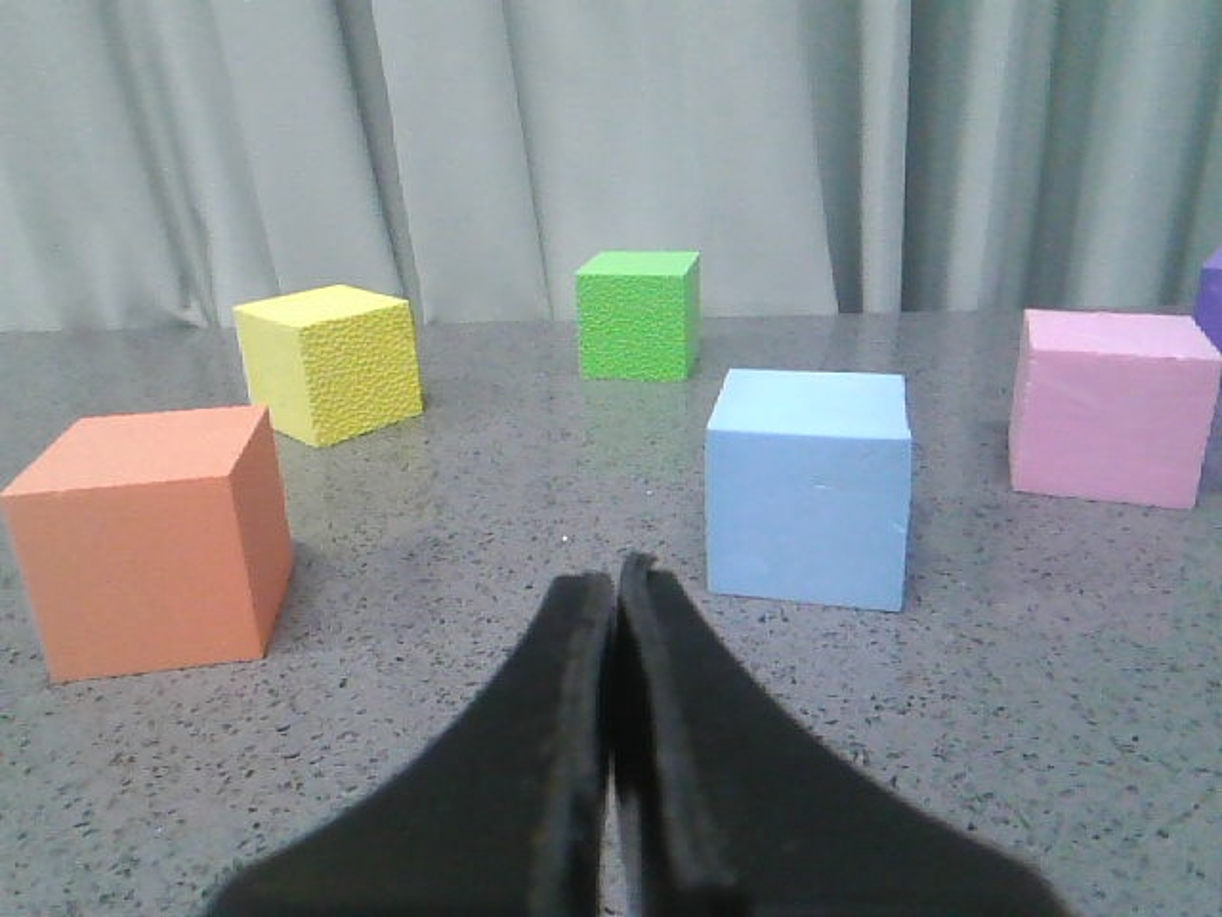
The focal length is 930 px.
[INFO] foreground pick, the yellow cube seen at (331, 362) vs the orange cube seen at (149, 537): the orange cube
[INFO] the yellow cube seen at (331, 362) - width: 0.084 m
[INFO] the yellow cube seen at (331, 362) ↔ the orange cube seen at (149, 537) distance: 0.182 m
